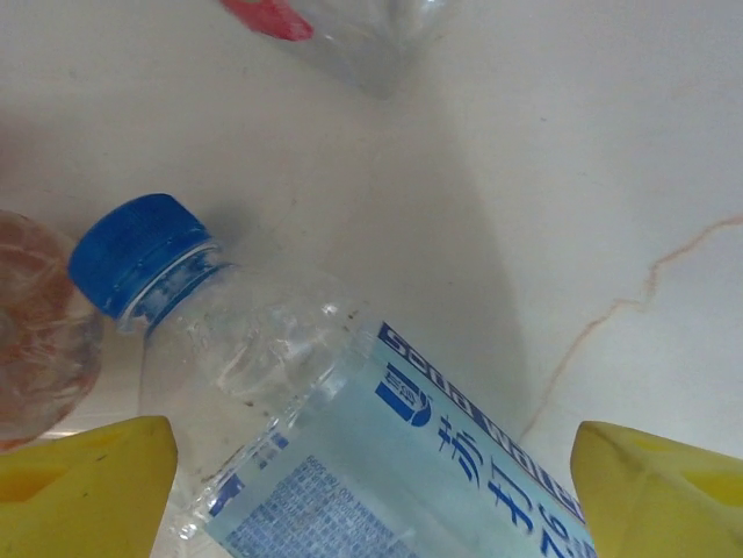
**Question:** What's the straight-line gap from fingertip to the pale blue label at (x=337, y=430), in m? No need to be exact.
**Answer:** ~0.01 m

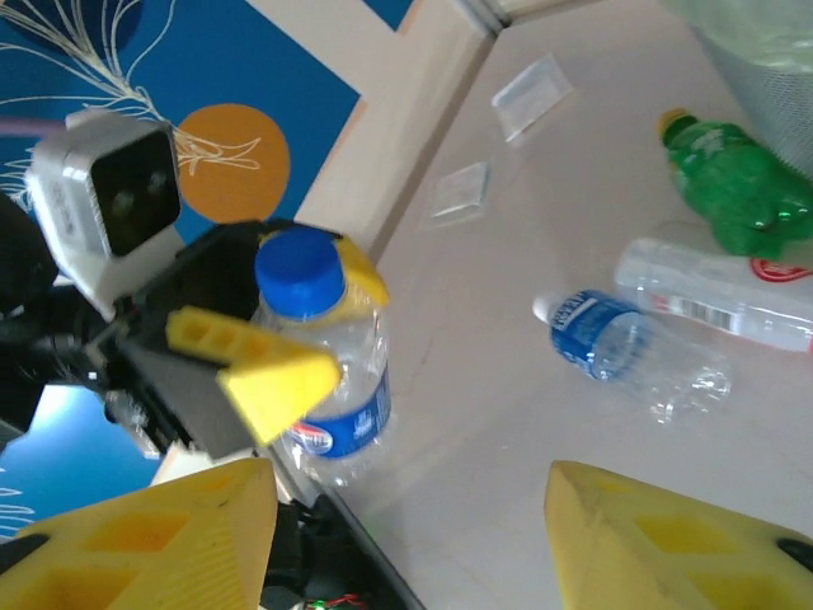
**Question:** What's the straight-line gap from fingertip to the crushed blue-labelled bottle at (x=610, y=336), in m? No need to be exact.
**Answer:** ~0.31 m

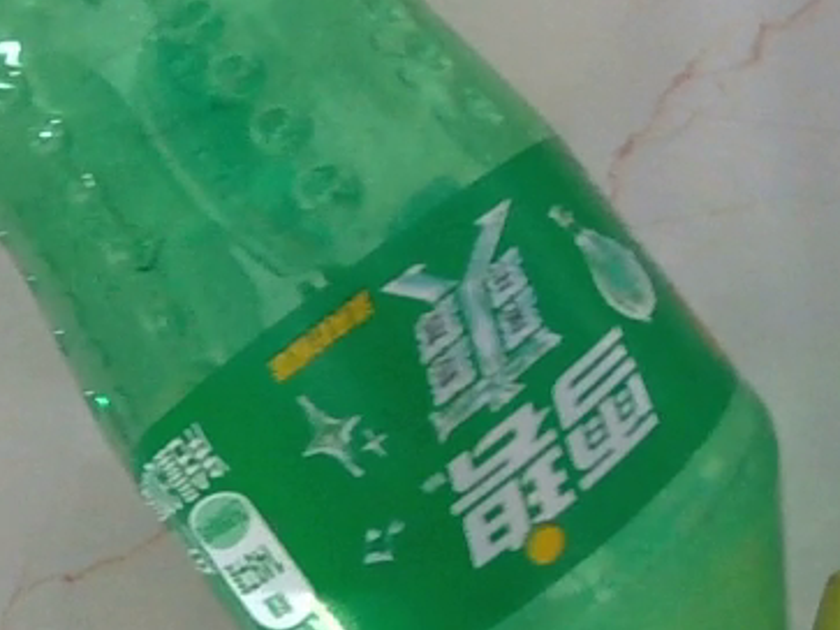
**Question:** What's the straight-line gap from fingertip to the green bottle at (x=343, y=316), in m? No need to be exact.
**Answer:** ~0.04 m

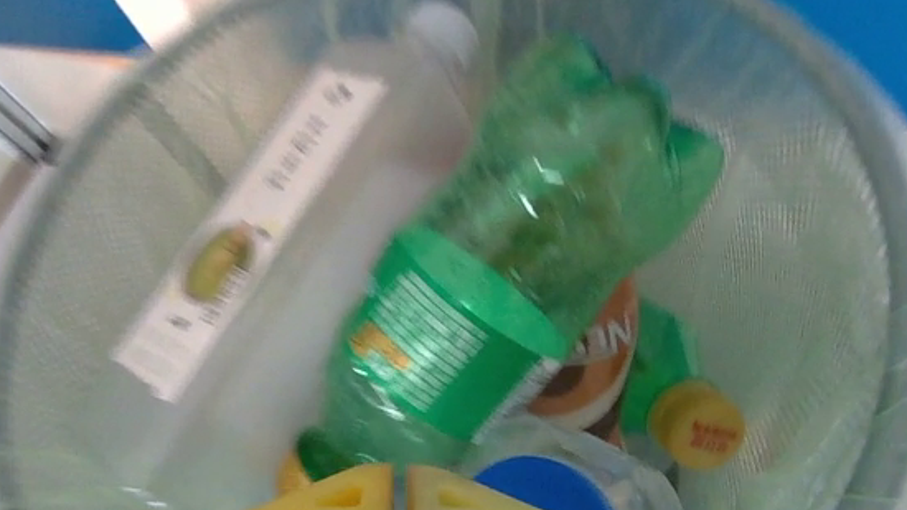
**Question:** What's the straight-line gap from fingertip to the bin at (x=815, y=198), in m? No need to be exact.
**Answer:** ~0.15 m

